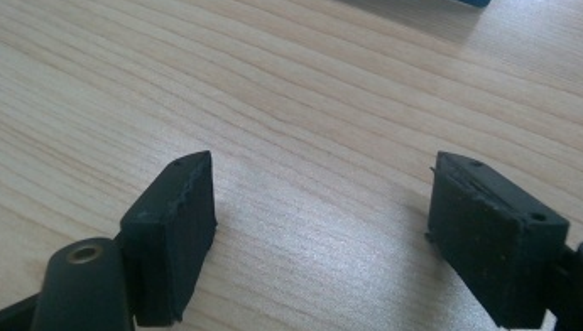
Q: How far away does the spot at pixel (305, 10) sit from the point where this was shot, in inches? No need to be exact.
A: 6 inches
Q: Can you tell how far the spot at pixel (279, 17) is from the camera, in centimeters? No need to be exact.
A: 15 centimeters
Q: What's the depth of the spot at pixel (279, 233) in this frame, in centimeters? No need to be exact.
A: 11 centimeters
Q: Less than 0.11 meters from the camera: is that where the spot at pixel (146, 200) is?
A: Yes
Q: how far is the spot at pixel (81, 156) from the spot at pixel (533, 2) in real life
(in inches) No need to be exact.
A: 7 inches
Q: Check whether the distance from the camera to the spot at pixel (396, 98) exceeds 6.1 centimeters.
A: Yes
